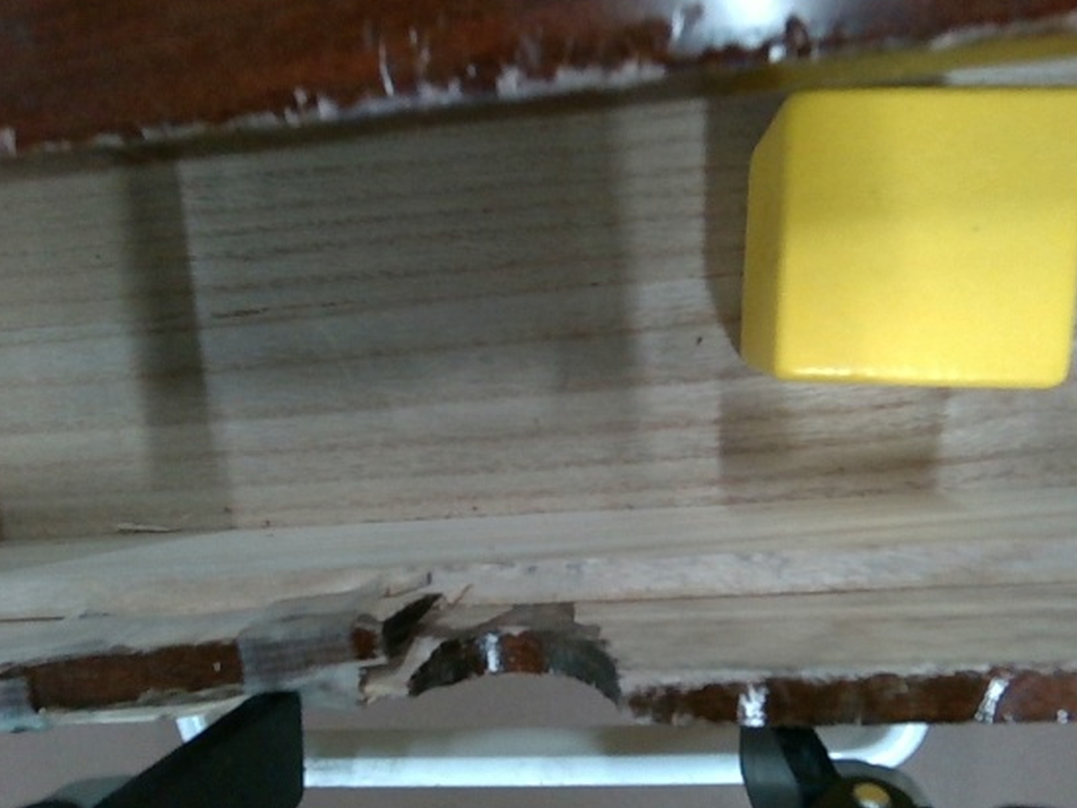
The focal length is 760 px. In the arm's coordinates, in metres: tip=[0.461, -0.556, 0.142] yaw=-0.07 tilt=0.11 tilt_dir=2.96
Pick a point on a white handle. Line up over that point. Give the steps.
White handle: pixel (578, 769)
Spot straight below the gripper: (538, 651)
Gap right in the picture ~ 0.011 m
Gap up in the picture ~ -0.025 m
Picture right, in the arm's axes = (cos(yaw), sin(yaw)) = (cos(-0.07), sin(-0.07)) = (0.998, -0.070)
Picture up, in the arm's axes = (-sin(yaw), cos(yaw)) = (0.070, 0.998)
Move = gap right * picture right + gap up * picture up = 0.011 * (0.998, -0.070) + (-0.025) * (0.070, 0.998) = (0.009, -0.026) m
Goal = tip + move = (0.461, -0.556) + (0.009, -0.026) = (0.470, -0.582) m
Length of the move = sqrt(0.009**2 + (-0.026)**2) = 0.028 m
Lined up already (within 0.02 m)? 0.028 >= 0.02, so no
